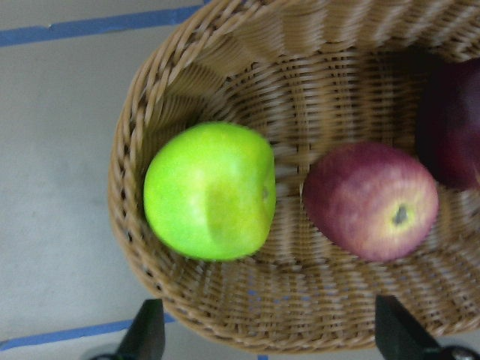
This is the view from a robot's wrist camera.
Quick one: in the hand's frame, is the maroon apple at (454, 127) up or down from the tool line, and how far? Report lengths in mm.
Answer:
up: 83 millimeters
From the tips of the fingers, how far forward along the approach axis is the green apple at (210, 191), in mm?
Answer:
33 millimeters
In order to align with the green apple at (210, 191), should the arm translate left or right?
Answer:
left
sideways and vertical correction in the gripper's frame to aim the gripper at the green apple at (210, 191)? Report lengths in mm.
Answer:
left: 29 millimeters, then up: 48 millimeters
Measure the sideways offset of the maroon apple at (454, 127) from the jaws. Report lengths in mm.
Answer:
right: 115 millimeters
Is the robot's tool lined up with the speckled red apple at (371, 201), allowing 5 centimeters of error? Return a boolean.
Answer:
false
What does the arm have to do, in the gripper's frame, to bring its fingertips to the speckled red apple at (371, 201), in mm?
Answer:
right: 65 millimeters, then up: 40 millimeters, then forward: 50 millimeters
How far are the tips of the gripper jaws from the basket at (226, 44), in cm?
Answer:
13.8 centimeters
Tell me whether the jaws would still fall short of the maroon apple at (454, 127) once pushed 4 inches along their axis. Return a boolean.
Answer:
false
